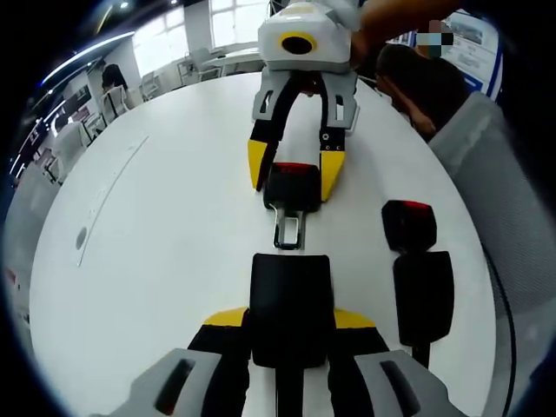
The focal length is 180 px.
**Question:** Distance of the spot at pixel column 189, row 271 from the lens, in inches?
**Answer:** Around 5.5 inches

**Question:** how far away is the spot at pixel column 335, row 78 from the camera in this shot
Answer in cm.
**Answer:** Around 12.8 centimeters

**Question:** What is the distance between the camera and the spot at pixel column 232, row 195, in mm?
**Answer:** Around 181 millimeters

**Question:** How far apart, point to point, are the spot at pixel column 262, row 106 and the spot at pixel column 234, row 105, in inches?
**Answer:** Around 8.8 inches

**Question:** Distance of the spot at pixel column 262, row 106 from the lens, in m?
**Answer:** Around 0.152 meters

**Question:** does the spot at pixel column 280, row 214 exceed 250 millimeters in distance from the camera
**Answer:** No

